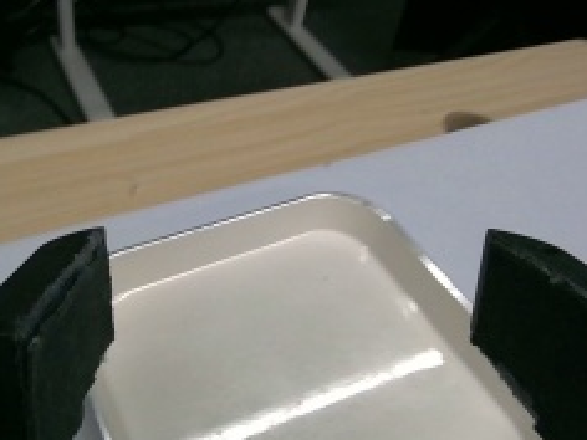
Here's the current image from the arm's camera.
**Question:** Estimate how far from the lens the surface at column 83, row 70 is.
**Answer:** About 147.4 centimeters from the camera.

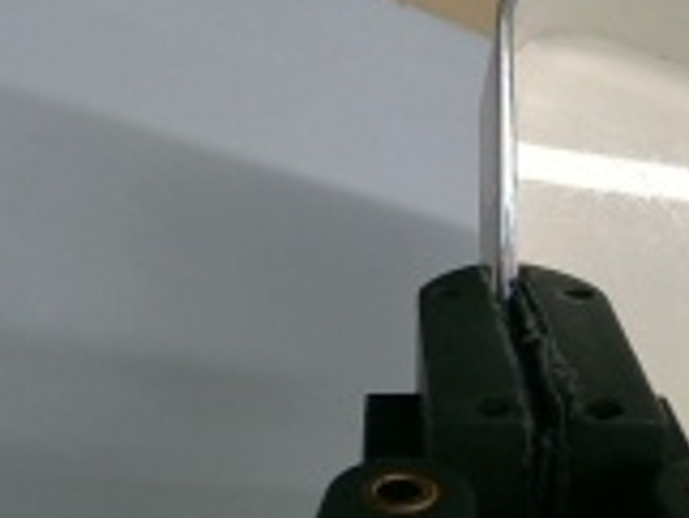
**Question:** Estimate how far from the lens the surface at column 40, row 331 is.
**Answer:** About 21.9 centimeters from the camera.

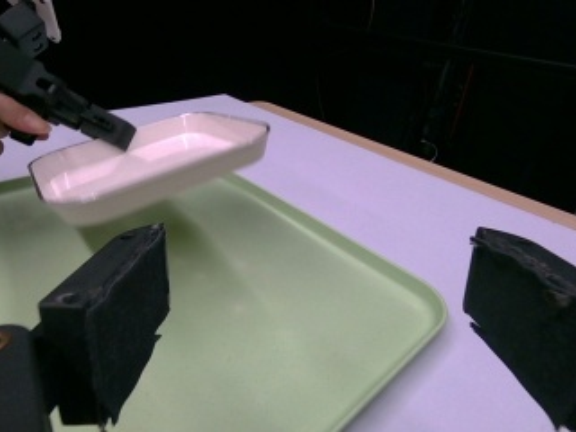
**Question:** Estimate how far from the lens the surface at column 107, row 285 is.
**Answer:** About 6.7 centimeters from the camera.

